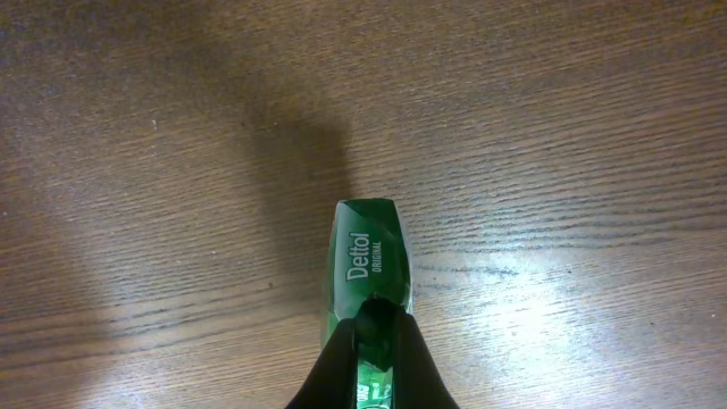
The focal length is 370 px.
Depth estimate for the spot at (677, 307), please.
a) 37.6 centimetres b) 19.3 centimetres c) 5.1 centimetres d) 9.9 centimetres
b
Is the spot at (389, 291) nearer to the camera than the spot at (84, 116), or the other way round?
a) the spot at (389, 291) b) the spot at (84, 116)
a
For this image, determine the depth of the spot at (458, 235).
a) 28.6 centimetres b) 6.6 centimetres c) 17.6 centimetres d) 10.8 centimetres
c
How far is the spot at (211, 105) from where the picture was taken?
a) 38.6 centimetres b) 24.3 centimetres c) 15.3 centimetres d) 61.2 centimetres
c
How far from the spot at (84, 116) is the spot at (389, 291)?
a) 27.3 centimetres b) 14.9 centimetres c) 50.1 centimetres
b
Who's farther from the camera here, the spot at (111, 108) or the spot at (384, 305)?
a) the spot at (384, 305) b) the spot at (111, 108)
b
